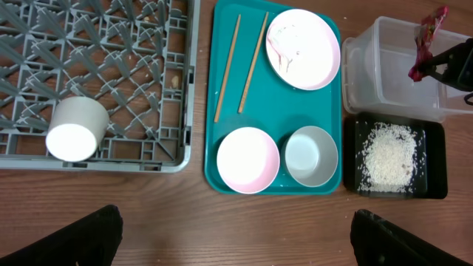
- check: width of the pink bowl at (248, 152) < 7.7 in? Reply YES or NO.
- YES
